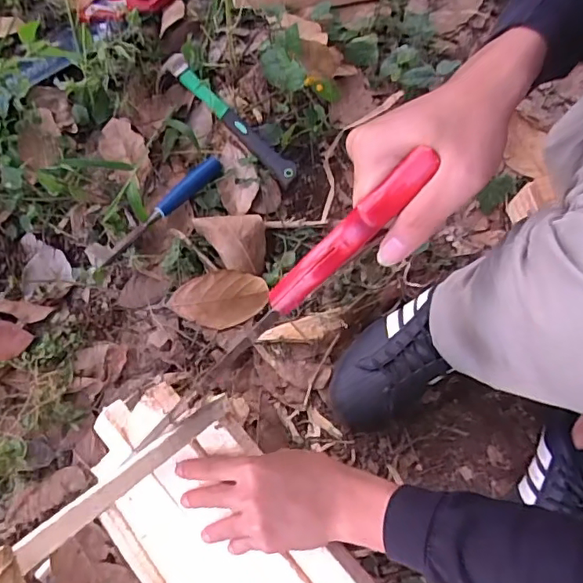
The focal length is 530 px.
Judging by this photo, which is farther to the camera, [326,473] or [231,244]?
[231,244]

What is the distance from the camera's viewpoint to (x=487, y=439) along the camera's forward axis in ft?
2.220

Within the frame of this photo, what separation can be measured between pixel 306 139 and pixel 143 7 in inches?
12.17

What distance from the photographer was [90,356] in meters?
0.650

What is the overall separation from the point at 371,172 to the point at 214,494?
325 mm

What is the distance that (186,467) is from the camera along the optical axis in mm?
493

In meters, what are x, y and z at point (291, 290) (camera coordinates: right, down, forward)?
(-0.001, -0.001, 0.334)

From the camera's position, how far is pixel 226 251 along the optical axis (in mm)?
674

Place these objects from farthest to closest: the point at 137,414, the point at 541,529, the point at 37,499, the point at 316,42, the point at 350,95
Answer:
the point at 350,95
the point at 316,42
the point at 37,499
the point at 137,414
the point at 541,529

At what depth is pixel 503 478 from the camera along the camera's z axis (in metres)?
0.668

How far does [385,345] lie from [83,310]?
0.385m

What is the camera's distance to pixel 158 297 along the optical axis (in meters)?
0.674

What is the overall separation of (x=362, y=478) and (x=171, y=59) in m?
0.602

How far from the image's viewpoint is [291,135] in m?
0.706

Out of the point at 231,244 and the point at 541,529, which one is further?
the point at 231,244

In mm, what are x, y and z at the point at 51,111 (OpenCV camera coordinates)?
(-327, -245, 689)

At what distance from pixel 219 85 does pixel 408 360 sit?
453mm

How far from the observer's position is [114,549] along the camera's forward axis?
24.11 inches

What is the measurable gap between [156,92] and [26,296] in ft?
1.068

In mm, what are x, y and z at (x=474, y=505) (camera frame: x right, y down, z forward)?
(131, 152, 396)

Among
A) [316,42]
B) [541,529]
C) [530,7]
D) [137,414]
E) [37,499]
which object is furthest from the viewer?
[316,42]

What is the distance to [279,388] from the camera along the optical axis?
668 millimetres

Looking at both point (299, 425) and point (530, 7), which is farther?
point (299, 425)
